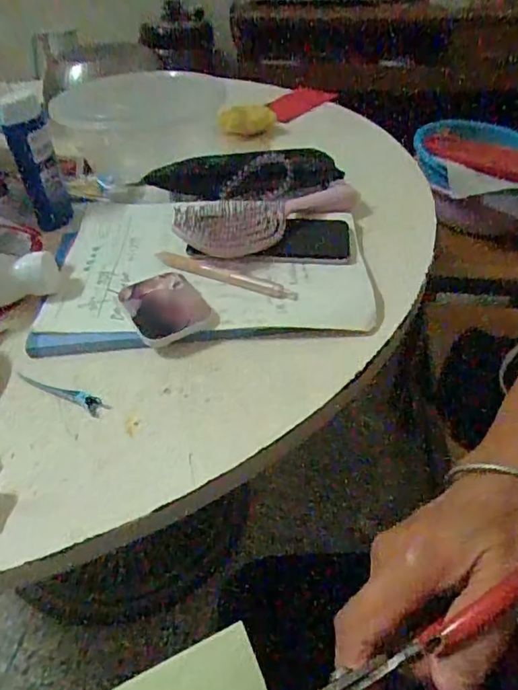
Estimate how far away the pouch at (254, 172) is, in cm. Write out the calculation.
Edges: (141, 183), (339, 169)
True size ≈ 23.4 cm
Size in the image = √((339 - 141)² + (183 - 169)²) = 198 px
Focal length ≈ 520 px
Distance = focal length × true size / size in the image = 520 × 23.4 / 198 = 61.5 cm
